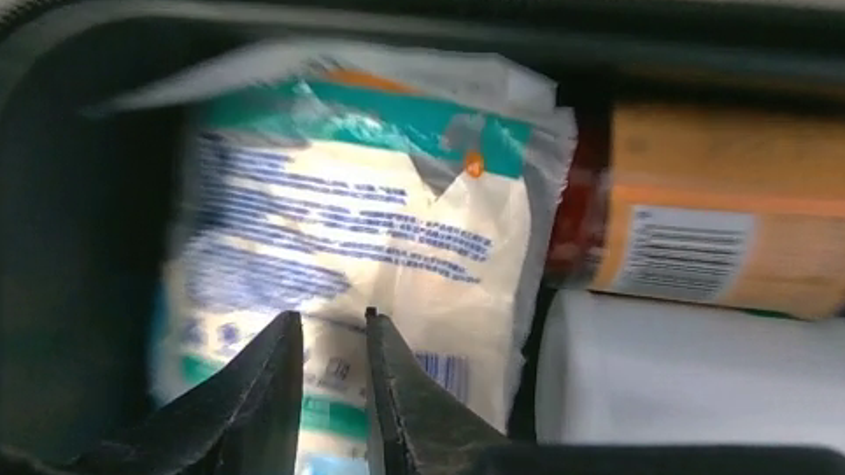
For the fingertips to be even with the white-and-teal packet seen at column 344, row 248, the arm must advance 2 cm.
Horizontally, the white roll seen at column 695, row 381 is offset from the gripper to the right.
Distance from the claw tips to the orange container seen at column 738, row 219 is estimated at 8 cm.
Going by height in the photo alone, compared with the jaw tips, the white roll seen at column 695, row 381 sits lower.
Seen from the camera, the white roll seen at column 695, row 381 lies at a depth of 14 cm.
